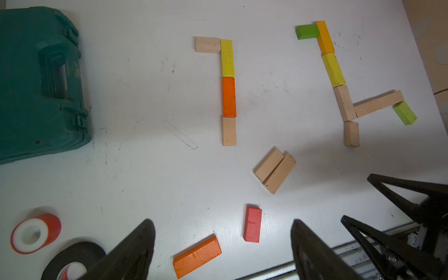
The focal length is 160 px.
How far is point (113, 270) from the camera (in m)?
0.061
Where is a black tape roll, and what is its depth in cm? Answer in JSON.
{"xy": [86, 253], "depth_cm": 25.9}
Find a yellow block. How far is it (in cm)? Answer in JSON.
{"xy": [226, 43], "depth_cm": 37.3}
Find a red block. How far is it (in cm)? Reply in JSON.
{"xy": [252, 226], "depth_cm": 31.6}
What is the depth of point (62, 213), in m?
0.276
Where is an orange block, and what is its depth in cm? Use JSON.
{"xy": [190, 260], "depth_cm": 28.9}
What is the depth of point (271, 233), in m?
0.333
